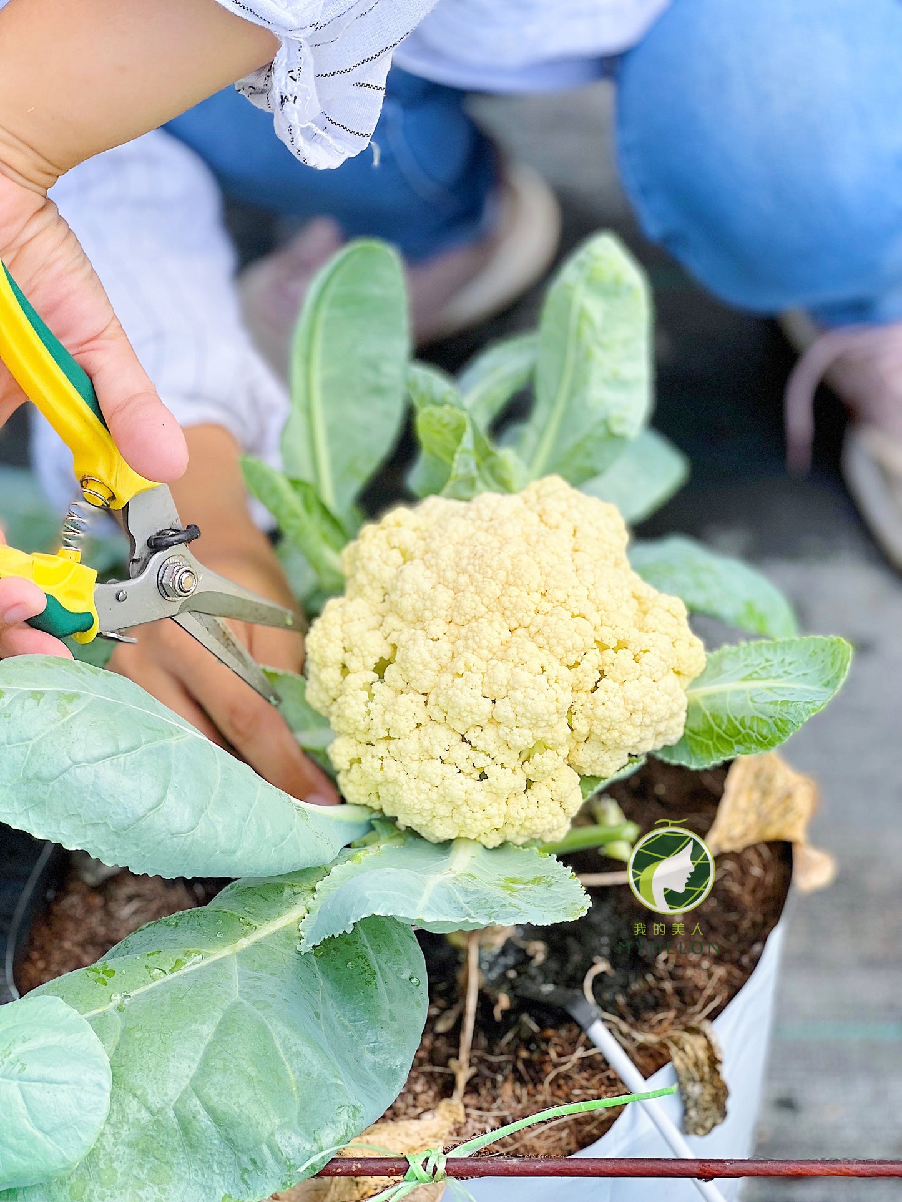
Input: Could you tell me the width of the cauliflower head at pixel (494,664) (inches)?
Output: about 5.1 inches
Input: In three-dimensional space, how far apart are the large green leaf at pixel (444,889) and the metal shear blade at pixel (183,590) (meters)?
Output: about 0.133 meters
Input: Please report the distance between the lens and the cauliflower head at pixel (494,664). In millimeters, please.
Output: about 556 millimeters
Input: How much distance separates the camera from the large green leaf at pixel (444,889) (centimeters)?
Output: about 52.1 centimeters
